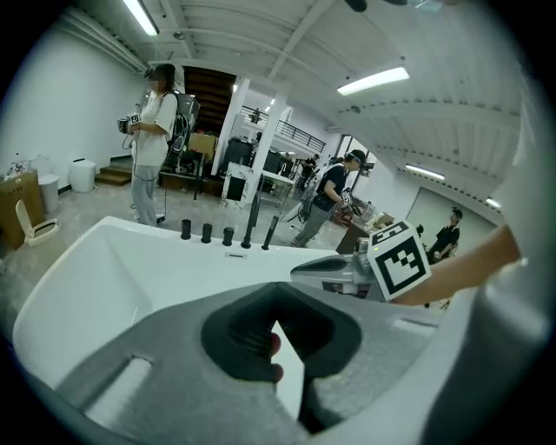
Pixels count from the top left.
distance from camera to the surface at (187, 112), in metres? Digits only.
1.895
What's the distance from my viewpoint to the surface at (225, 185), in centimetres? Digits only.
219.1
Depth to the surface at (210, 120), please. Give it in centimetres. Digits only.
312.9
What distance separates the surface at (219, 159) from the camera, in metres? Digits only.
2.690
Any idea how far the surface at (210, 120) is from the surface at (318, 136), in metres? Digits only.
7.334
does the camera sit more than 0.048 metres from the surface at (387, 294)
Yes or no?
Yes
